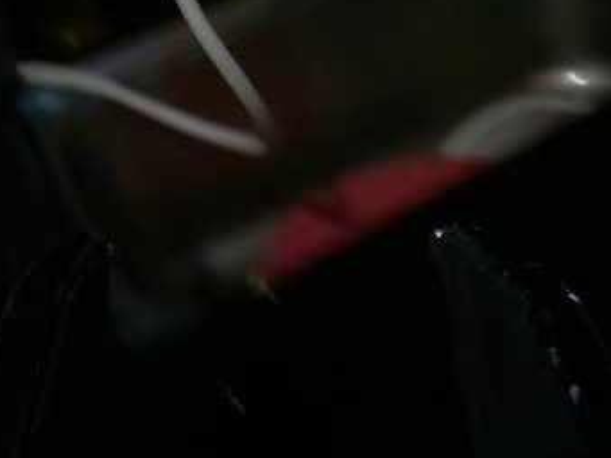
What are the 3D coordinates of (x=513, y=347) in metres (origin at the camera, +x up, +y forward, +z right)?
(-0.013, 0.089, 0.023)

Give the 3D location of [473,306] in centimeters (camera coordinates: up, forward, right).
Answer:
(-1.0, 9.9, 2.1)

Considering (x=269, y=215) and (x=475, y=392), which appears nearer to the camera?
(x=475, y=392)

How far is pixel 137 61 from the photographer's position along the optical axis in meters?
0.556

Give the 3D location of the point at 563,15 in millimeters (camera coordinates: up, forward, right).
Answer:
(196, 679, 233)

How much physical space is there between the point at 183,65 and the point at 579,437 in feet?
1.720

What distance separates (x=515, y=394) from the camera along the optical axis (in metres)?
0.089

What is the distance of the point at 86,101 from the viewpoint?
1.758 ft

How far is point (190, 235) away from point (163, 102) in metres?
0.117

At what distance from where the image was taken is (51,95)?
0.534 m

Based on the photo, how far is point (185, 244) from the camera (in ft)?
2.000

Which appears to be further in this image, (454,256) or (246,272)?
(246,272)

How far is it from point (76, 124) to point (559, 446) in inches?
19.61

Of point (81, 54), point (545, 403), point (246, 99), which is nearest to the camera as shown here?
point (545, 403)

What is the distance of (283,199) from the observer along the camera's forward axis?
2.122ft

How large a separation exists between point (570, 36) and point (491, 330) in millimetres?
660

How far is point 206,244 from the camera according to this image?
626mm

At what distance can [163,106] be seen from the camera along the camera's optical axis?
21.40 inches

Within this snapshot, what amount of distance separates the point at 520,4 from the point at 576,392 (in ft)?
2.170

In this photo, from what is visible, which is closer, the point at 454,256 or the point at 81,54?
the point at 454,256

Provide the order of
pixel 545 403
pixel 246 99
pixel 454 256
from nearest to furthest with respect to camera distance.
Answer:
pixel 545 403
pixel 454 256
pixel 246 99

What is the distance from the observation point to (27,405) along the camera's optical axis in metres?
0.068

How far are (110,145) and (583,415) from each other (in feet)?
1.649
